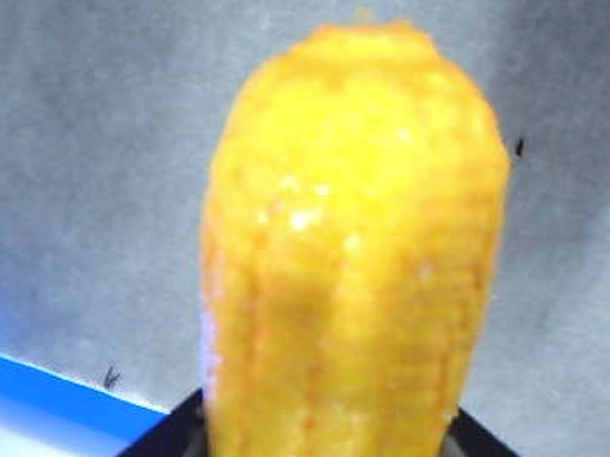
**When you look at this picture and think about how far things are from the camera, which would you say is nearer, the spot at (477, 177) or the spot at (583, 209)?**
spot at (477, 177)

**How far into the scene is the spot at (7, 106), counting from the camera? Use inches.**
10.6

**Would you say the spot at (556, 108) sits under 6 inches away from the camera? Yes or no?**
No.

**Depth to the spot at (537, 421), please. Use inches.**
10.4

